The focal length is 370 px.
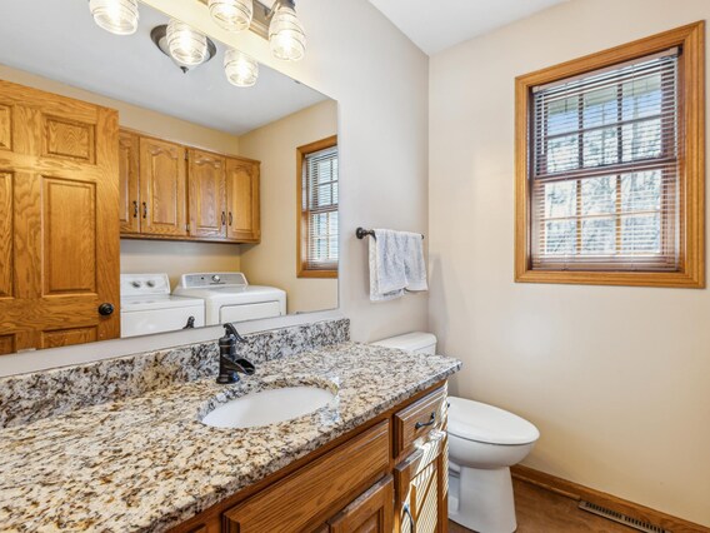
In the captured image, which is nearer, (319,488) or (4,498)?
(4,498)

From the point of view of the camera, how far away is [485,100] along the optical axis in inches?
81.7

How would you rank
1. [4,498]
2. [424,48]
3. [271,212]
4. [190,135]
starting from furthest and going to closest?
1. [424,48]
2. [271,212]
3. [190,135]
4. [4,498]

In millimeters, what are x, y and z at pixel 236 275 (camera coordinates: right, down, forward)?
(-399, 32, 1271)

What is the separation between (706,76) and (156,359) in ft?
7.56

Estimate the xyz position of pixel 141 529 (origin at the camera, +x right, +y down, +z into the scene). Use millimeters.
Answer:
(-279, 346, 497)

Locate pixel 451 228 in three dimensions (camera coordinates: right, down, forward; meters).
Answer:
(0.59, -0.23, 2.22)

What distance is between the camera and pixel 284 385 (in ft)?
3.72

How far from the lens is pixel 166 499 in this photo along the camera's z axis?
552mm

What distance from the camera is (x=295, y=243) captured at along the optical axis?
1468 millimetres

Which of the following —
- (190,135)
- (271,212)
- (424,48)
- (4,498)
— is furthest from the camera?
(424,48)

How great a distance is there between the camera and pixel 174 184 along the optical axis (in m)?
1.12

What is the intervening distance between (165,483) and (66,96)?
0.91 meters

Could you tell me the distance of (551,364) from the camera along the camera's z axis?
1.87 m

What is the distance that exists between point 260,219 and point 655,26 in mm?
1921

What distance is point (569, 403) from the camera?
5.97ft

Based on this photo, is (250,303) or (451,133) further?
(451,133)

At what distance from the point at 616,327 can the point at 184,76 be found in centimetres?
204

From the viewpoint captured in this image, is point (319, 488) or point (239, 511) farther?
point (319, 488)

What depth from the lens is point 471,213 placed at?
2.14m

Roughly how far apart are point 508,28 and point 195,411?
7.66 feet

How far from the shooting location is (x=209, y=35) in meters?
1.19

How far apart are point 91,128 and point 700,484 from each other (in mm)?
2541
